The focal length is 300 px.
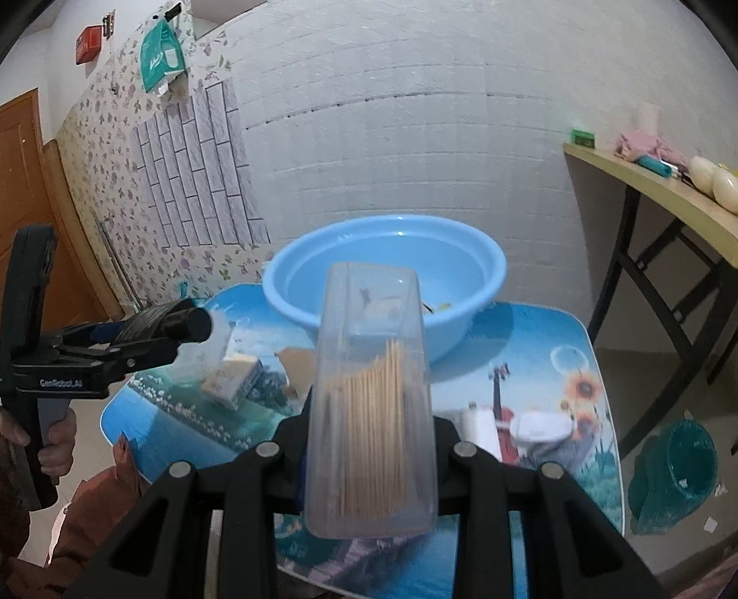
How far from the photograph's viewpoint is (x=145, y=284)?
1353mm

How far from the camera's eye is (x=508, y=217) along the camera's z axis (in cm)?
70.5

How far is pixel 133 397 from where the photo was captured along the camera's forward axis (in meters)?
0.290

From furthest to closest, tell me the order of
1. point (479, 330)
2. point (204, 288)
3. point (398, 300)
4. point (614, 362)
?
1. point (204, 288)
2. point (614, 362)
3. point (479, 330)
4. point (398, 300)

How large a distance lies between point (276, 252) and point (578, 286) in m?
0.993

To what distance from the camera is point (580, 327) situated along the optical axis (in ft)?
1.017

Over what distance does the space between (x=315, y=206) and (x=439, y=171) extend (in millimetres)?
373

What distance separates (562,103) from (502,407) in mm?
715

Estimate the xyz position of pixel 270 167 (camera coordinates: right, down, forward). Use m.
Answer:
(-0.297, -0.403, 0.804)

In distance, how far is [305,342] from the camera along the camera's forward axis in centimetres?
35.0

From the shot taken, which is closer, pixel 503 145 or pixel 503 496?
pixel 503 496

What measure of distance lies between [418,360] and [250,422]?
230mm

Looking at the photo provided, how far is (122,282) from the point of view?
1.115 metres

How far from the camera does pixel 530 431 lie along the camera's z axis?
17.6cm

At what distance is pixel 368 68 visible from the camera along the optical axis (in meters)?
0.575

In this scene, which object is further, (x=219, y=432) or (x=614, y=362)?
(x=614, y=362)

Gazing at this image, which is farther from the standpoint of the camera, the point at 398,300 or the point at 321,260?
the point at 321,260

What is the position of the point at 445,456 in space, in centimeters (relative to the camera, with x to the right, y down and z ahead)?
(2.2, 4.5, 7.4)

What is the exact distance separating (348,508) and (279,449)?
0.025 metres

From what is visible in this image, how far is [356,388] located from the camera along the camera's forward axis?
0.282 feet

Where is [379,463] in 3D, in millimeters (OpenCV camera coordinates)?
(3, 44, 71)

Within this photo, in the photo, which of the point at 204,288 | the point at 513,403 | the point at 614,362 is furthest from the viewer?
the point at 204,288

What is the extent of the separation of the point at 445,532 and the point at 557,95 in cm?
83.2
